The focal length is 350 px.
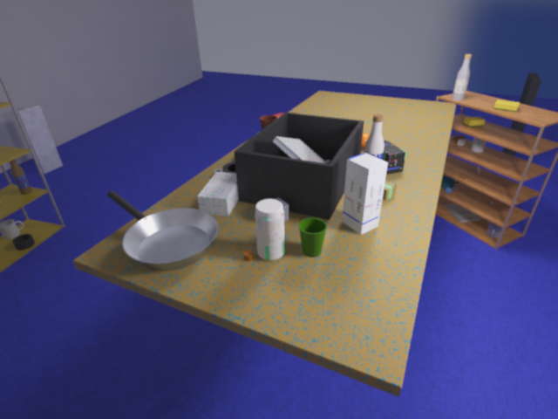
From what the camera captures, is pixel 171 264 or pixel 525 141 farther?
pixel 525 141

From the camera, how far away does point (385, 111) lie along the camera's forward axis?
188.8 centimetres

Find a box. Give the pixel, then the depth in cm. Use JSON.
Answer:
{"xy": [219, 195], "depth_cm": 104.6}

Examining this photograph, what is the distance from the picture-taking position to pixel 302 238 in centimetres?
86.9

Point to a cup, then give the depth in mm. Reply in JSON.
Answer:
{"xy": [312, 239], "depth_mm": 850}

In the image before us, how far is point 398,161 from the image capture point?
1.250m

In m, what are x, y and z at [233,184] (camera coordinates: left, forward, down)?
(0.142, 1.099, -0.077)

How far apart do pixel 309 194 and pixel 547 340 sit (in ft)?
4.181

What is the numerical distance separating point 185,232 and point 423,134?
3.792 feet

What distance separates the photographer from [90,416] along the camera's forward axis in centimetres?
125.8

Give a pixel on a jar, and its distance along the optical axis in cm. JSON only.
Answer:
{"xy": [269, 229], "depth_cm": 82.7}

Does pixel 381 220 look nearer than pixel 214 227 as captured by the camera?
No

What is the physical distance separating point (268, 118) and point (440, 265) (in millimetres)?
1183

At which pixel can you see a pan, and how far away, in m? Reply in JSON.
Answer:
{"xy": [167, 236], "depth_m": 0.972}

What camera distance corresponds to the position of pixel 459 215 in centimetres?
224.9

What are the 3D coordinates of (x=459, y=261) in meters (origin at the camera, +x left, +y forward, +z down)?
(-0.969, 1.909, 0.279)

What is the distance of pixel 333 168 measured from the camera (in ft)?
3.111

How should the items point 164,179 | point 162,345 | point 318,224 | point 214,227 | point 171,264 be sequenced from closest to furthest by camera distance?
point 171,264
point 318,224
point 214,227
point 162,345
point 164,179

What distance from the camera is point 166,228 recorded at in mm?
1007

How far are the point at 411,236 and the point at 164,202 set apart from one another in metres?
0.753

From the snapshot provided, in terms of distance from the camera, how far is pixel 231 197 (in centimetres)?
107.0
